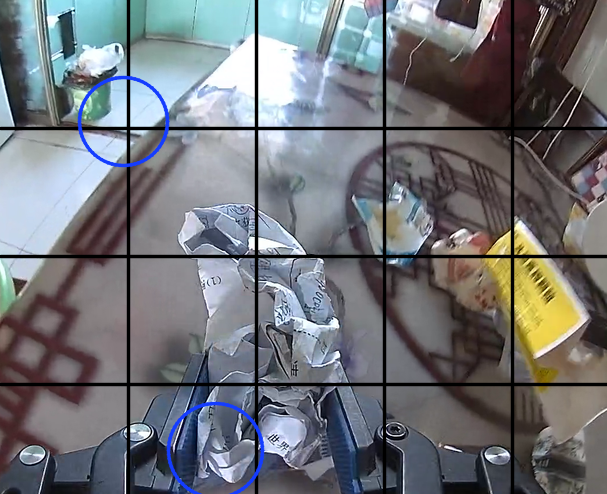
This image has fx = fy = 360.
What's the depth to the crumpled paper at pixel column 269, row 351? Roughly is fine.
Approx. 10 centimetres.
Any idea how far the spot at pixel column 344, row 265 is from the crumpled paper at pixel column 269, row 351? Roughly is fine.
Approx. 22 centimetres.
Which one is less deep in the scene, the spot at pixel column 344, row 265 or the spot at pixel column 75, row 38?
The spot at pixel column 344, row 265.
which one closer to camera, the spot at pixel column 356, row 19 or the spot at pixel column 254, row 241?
The spot at pixel column 254, row 241.
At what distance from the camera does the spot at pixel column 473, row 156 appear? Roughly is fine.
Approx. 55 centimetres.
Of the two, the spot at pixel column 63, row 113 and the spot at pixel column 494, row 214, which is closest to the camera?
The spot at pixel column 494, row 214.
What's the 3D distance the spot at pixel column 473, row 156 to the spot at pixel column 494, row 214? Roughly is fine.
Approx. 15 centimetres.
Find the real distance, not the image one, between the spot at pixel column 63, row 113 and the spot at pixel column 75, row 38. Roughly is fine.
Approx. 55 centimetres.
